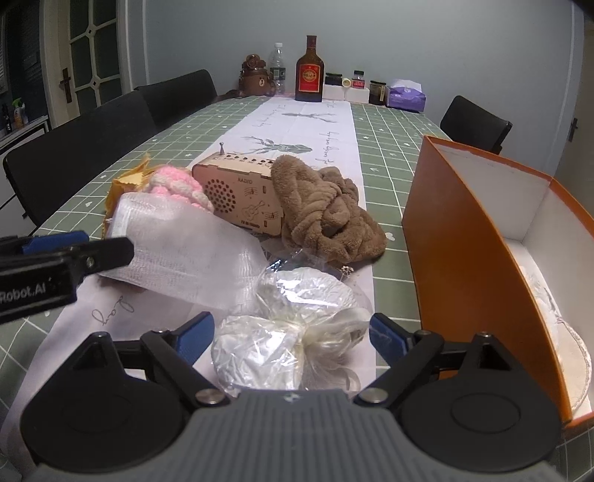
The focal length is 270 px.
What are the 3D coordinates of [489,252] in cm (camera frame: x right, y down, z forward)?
(11.2, 0.2, 12.9)

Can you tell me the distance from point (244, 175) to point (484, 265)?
0.22 meters

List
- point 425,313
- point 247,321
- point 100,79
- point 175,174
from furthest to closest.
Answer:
point 100,79 > point 175,174 > point 425,313 > point 247,321

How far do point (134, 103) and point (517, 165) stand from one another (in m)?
0.78

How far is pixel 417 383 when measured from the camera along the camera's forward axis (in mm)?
64

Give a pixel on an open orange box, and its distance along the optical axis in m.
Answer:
[479, 237], 0.143 m

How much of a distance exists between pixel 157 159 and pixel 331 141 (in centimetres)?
35.0

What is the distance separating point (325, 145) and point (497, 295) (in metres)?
0.47

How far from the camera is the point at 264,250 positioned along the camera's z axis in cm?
28.2

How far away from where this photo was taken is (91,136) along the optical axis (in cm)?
43.0

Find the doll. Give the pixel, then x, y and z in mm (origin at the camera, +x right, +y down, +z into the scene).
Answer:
(178,185), at (-102, -58, 233)

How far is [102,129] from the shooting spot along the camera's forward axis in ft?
1.50

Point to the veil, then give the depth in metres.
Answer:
(178, 252), 0.206 metres

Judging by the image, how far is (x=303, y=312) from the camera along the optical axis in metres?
0.15

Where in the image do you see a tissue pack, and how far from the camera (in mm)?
(405, 94), 872 mm

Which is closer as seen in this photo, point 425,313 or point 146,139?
point 425,313

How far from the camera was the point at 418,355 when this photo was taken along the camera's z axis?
7.4 centimetres

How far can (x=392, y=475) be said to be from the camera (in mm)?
32

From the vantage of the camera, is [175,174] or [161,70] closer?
[175,174]

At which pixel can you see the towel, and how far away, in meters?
[327, 211], 0.246 meters

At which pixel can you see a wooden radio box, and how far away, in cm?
[241,192], 27.7 cm

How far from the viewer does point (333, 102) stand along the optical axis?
88.3 centimetres

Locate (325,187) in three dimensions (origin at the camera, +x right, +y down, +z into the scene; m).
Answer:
(0.031, -0.059, 0.257)
